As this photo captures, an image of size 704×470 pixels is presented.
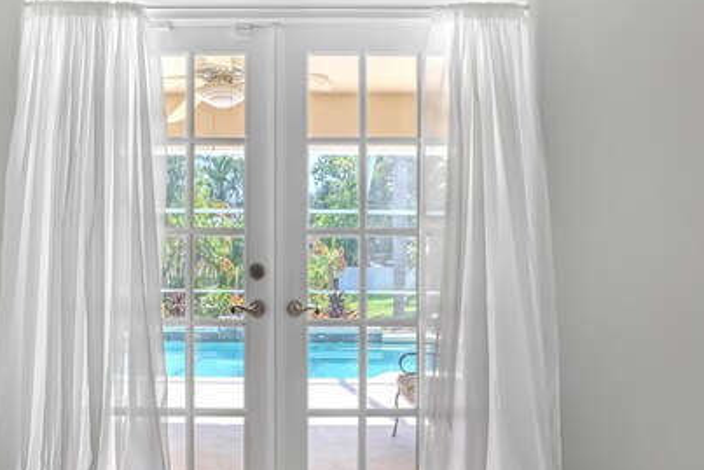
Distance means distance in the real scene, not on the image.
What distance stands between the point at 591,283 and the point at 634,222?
284 millimetres

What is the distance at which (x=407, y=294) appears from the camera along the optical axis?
8.35 feet

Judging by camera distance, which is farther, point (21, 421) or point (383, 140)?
point (383, 140)

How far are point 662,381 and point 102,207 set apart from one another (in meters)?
2.20

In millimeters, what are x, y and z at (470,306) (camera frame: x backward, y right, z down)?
(-2358, 418, 260)

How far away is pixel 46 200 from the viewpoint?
2213mm

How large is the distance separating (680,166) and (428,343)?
3.86ft

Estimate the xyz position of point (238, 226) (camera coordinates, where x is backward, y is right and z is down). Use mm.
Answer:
(-2477, -448, -33)

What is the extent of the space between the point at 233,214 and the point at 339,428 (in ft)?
3.09

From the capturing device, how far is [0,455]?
2089mm

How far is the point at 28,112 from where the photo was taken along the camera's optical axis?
2.22 m

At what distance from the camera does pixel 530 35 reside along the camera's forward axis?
2546mm

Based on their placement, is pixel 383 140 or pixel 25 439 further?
pixel 383 140

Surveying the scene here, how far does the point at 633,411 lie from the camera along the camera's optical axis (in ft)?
8.36

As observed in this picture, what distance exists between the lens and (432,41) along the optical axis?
246 cm

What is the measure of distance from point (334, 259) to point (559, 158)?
0.93 metres

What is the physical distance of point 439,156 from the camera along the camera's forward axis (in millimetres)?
2418

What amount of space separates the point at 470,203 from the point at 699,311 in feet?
3.29

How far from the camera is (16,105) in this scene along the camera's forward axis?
227 centimetres

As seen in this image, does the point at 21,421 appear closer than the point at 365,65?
Yes

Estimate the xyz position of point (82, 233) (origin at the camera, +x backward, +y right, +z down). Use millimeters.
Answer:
(-2211, -970, -7)
